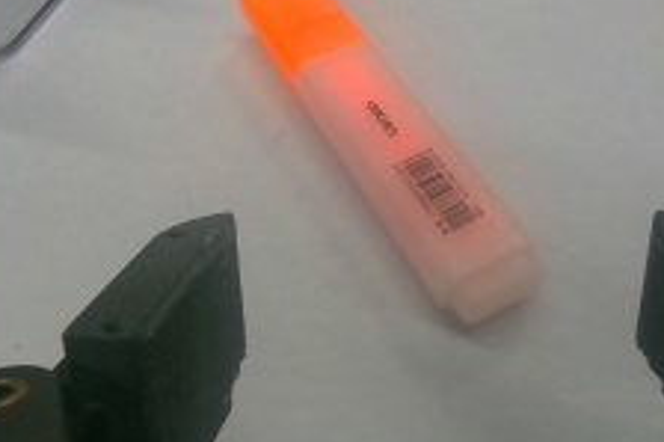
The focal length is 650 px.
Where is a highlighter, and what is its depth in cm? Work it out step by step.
Position in the image: (398, 149)
Opposite edges: (348, 167), (426, 112)
Size in the image = √((426 - 348)² + (167 - 112)²) = 95 px
Actual size ≈ 2.3 cm
Distance = focal length · actual size / size in the image = 650 · 2.3 / 95 = 15.7 cm
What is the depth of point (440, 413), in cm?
13.5
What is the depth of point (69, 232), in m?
0.16
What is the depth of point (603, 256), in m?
0.15
